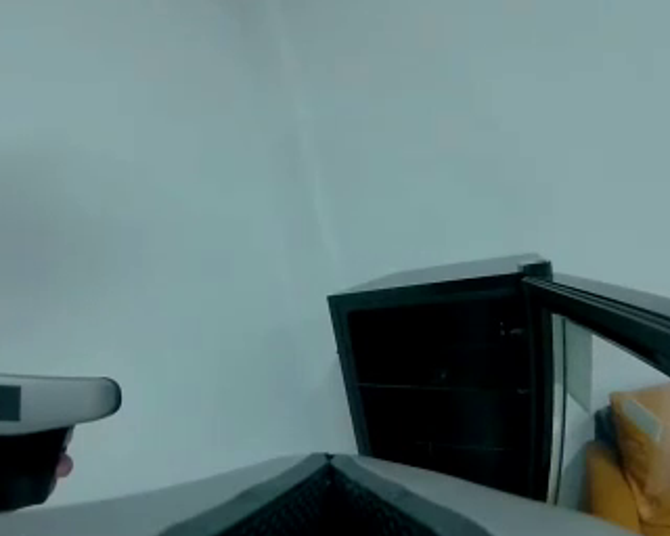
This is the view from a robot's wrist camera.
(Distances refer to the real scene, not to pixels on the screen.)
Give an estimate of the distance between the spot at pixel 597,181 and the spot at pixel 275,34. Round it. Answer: The distance is about 104 cm.
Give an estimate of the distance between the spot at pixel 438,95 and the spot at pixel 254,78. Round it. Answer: The distance is about 63 cm.
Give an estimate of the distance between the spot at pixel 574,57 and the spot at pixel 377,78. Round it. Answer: The distance is about 50 cm.
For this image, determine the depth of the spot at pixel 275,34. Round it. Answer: Its depth is about 95 cm.
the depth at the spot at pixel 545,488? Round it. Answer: The camera is 35 cm from the spot at pixel 545,488.
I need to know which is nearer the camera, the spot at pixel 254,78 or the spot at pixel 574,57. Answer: Looks like the spot at pixel 574,57.
